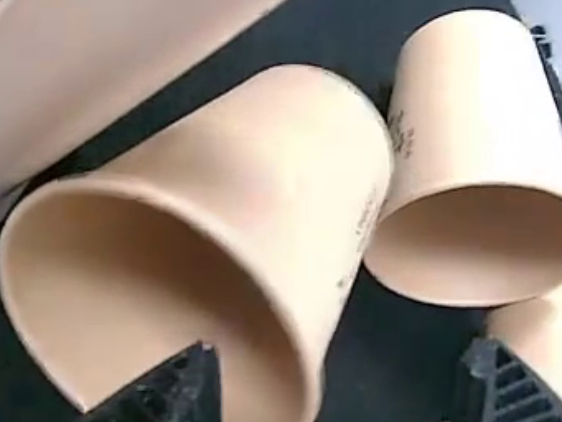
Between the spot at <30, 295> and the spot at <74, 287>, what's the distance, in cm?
1.3 centimeters
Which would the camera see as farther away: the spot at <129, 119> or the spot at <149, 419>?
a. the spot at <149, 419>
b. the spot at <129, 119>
b
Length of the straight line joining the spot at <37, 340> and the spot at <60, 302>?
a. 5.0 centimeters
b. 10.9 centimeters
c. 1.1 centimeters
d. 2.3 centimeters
c
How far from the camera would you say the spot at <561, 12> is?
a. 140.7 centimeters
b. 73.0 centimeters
a
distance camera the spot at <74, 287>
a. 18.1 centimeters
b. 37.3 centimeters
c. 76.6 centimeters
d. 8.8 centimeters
a
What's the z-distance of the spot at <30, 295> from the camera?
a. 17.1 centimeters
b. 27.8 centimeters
a
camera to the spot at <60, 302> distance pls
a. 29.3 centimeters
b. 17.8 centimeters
b
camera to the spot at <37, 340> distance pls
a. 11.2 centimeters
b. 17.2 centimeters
b
